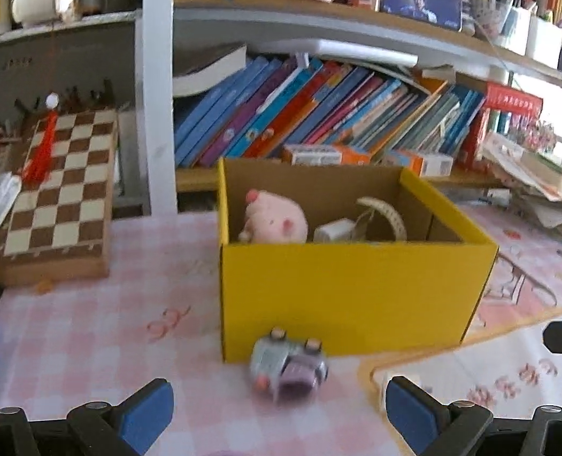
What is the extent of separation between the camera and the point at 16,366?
29.4cm

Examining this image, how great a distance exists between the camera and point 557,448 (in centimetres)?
6.6

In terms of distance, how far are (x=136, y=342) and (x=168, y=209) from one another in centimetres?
28.2

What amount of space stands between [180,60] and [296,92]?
0.883 feet

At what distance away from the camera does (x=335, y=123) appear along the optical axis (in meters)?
0.70

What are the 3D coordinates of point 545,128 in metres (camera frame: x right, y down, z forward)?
(0.643, -0.270, 0.807)

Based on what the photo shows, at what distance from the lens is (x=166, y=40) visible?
0.48 m

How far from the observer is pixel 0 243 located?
15.03 inches

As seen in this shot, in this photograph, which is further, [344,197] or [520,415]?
[344,197]

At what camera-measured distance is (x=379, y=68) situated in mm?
669

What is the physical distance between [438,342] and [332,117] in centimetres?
45.5

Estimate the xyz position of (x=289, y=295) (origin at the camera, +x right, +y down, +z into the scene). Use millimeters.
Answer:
(7, 52, 303)

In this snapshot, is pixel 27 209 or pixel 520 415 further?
pixel 27 209

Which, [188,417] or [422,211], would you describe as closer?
[188,417]

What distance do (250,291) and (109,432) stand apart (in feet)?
0.73

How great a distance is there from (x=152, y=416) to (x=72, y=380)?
24.0 cm

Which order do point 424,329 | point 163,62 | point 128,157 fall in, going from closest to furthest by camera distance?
point 424,329 → point 163,62 → point 128,157

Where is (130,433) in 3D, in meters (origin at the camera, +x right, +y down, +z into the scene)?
(-0.042, 0.055, 0.094)

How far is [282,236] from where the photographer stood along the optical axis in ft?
1.31

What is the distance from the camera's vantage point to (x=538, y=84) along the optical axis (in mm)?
880

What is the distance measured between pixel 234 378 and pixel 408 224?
0.960ft

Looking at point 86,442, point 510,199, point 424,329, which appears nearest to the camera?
point 86,442

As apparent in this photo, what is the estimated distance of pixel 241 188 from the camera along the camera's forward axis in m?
0.48
